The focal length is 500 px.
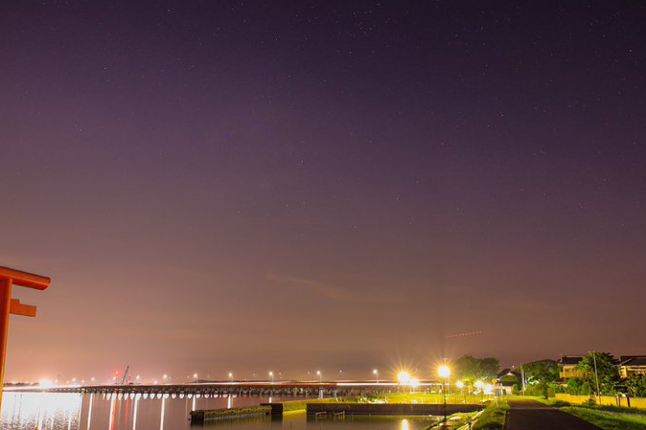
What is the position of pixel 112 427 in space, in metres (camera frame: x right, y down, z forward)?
(-26.01, 26.74, 60.59)

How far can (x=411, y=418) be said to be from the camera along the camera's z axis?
68.9 metres

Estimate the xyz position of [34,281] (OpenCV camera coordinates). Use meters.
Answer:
(-23.69, 5.74, 41.54)

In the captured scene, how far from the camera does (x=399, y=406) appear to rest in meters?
72.9

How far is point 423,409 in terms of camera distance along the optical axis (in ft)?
232

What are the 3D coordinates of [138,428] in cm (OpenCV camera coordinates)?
(-2261, 2662, 5999)

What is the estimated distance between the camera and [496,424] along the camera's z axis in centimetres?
3316

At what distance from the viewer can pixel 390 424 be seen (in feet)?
199

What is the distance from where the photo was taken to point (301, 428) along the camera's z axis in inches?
2308

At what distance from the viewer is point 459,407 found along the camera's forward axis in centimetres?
6609

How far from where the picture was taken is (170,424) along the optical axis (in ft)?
218

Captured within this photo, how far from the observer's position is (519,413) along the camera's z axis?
46101 mm
